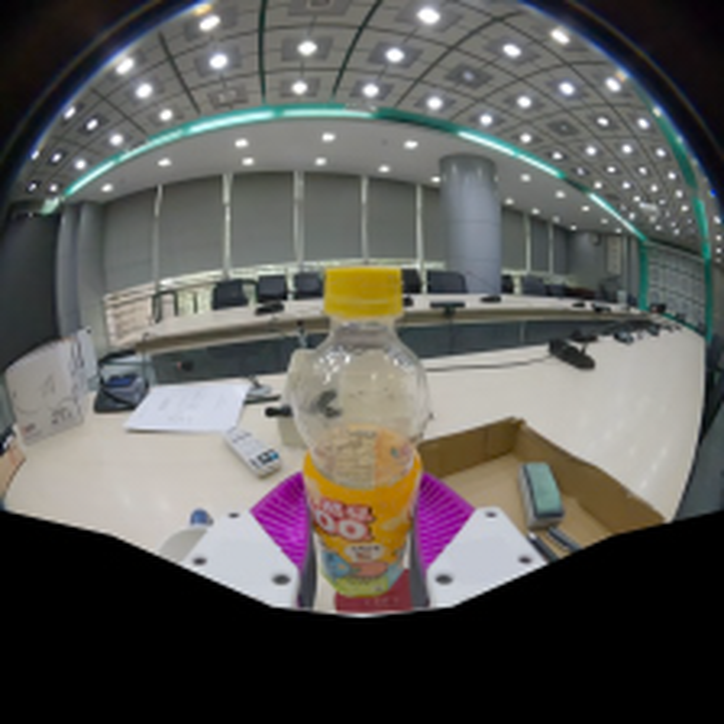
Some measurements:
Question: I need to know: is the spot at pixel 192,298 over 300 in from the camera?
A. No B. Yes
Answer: A

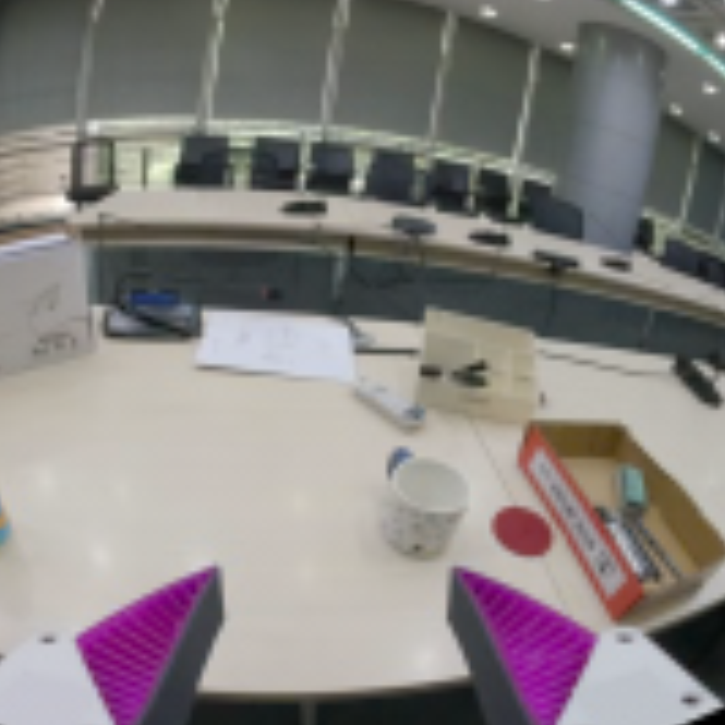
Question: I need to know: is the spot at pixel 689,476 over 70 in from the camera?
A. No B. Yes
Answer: A

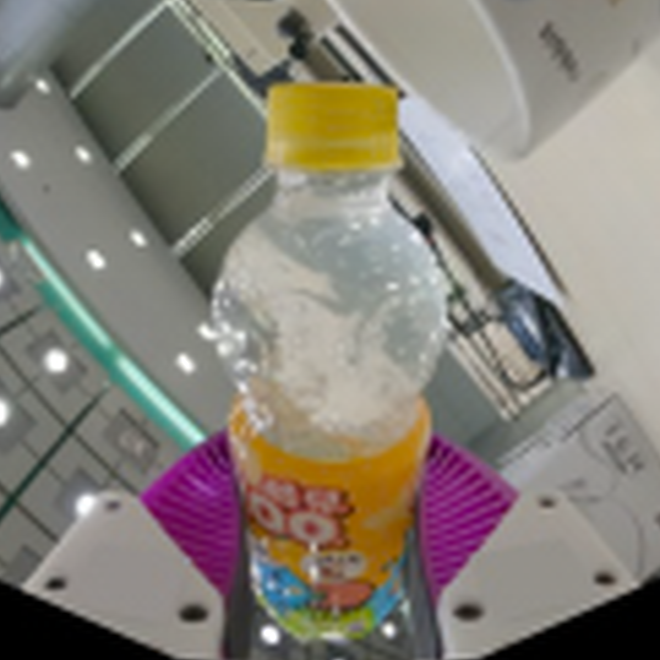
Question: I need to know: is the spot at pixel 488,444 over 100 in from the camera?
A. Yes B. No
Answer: A

